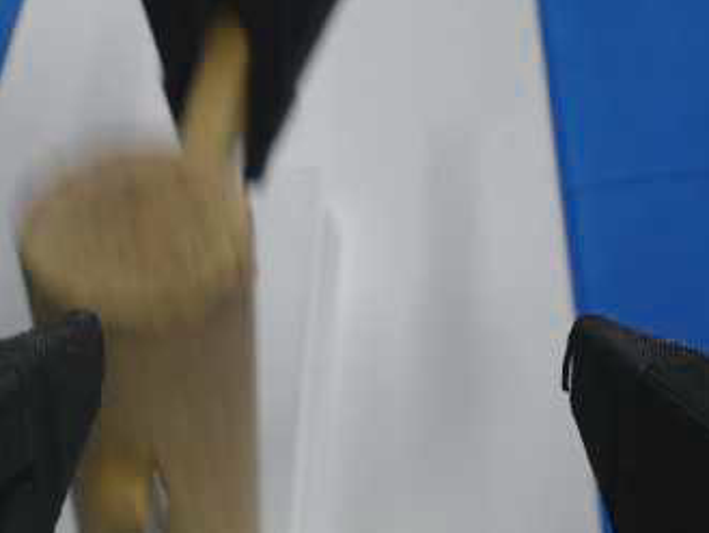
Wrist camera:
Prompt: What's the camera's distance to pixel (707,20)? Measure in m. Tell me briefly.
Response: Estimated at 0.542 m.

Prompt: Which of pixel (511,497) and pixel (395,154) is at the front, depth-wise? Answer in a sentence.
Response: The nearer one is pixel (511,497).

Prompt: Which of these two is further from the camera: pixel (365,22), pixel (287,292)? Tell me briefly.
Response: Pixel (365,22).

Prompt: Checking: how far is pixel (638,268) from my camera right now? Measure in m. Tell me briefly.
Response: Around 0.453 m.

